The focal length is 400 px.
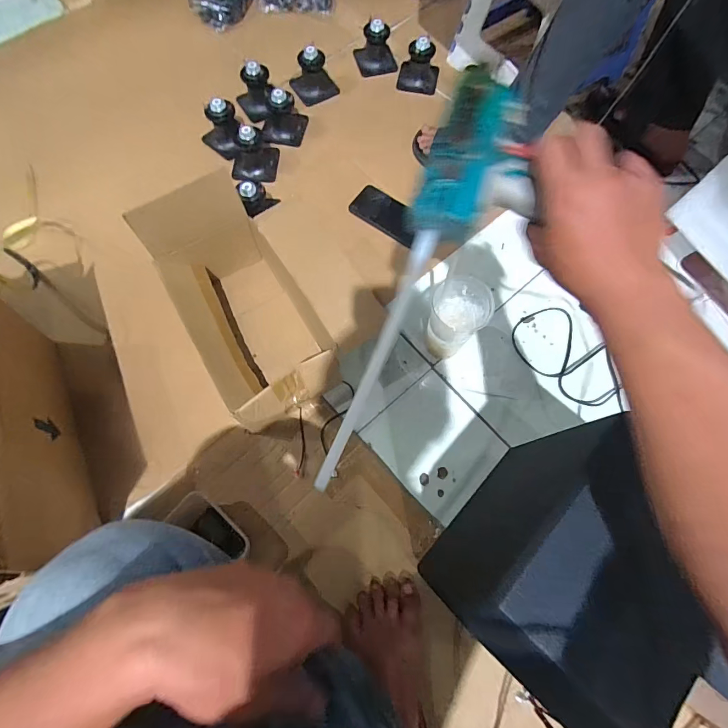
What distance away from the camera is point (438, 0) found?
3.421ft

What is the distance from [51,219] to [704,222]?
118.3cm

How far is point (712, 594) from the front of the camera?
0.712 ft

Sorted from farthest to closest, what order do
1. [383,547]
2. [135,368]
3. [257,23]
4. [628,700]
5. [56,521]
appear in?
[257,23] > [135,368] > [383,547] > [56,521] > [628,700]

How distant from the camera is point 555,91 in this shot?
2.157 feet

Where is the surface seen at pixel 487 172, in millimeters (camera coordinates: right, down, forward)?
(105, -164, 339)

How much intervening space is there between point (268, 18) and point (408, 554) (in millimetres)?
1309

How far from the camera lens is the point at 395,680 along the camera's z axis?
1.666 ft

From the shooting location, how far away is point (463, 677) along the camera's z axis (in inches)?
22.56

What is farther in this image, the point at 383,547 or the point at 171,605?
the point at 383,547

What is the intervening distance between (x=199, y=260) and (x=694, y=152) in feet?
3.83

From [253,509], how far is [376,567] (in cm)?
21.4

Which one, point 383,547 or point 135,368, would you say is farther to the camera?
point 135,368

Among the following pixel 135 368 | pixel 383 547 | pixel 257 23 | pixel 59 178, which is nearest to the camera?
pixel 383 547

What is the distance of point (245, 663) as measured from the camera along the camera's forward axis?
0.731ft

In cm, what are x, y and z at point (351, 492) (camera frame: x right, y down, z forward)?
(-2.0, 20.9, 64.8)

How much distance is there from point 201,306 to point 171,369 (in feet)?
0.41

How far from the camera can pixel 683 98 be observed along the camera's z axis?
78.4 centimetres

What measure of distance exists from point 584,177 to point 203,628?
38.1 centimetres

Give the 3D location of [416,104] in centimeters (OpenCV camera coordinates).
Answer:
(12.6, -61.8, 94.5)

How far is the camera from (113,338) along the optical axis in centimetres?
72.3

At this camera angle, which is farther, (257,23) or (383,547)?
(257,23)

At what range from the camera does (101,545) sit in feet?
0.99
